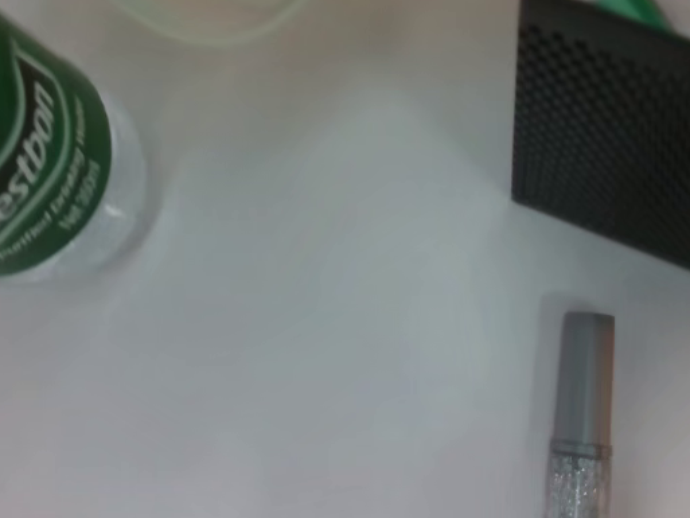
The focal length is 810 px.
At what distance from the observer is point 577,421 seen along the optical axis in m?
0.193

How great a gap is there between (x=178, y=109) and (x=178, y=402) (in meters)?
0.080

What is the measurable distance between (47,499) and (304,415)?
7.2 centimetres

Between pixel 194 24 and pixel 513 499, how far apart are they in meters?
0.150

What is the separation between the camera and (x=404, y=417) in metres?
0.202

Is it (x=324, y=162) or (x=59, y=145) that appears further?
(x=324, y=162)

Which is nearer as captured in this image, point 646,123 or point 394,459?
point 646,123

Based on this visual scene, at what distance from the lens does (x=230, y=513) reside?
0.206 metres

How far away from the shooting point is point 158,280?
221 mm

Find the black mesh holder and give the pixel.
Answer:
(639, 152)

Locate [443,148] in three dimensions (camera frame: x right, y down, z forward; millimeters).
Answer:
(26, -29, 211)

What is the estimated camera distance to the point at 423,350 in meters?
0.204

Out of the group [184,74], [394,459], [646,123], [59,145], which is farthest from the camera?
[184,74]

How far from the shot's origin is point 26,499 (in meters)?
0.218

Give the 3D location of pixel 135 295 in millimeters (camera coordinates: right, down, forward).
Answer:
(-57, 10, 222)

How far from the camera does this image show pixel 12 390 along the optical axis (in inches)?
8.81

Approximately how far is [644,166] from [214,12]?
5.26 inches

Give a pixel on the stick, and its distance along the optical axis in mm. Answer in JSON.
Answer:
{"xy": [575, 462], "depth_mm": 191}

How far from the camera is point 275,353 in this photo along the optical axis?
21.1 centimetres
